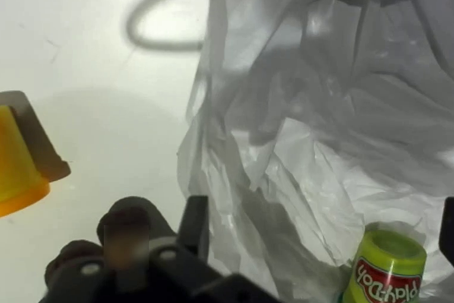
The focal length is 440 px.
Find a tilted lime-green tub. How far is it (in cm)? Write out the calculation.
Pixel: (388, 270)
Edges: (352, 263), (420, 284)
Apparent size = √((420 - 352)² + (284 - 263)²) = 71 px
True size ≈ 4.1 cm
Depth = focal length × true size / apparent size = 440 × 4.1 / 71 = 25.4 cm
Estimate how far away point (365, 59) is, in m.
0.24
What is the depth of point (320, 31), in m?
0.23
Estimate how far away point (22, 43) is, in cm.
24.3
